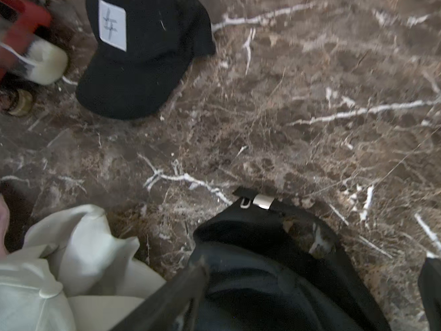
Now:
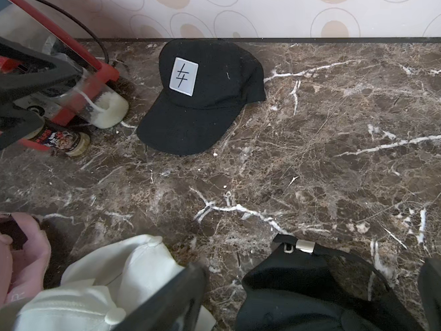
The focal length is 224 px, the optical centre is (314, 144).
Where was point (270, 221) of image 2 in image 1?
[217, 193]
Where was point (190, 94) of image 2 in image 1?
[124, 48]
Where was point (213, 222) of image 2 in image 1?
[162, 191]
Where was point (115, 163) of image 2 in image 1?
[62, 124]
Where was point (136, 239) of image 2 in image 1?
[83, 208]
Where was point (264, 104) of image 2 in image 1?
[214, 59]
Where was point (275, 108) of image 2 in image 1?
[225, 64]
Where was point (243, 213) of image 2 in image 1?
[191, 183]
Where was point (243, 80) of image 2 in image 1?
[183, 30]
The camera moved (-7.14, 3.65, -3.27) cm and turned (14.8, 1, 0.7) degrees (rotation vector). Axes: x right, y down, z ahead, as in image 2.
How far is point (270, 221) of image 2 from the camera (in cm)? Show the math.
In image 1: (217, 193)
Lens distortion: small, but non-square pixels can throw off triangulation
Depth by eye: about 29.6 cm
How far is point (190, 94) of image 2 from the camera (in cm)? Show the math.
In image 1: (124, 48)
Lens distortion: small, but non-square pixels can throw off triangulation
Depth by eye: about 36.0 cm
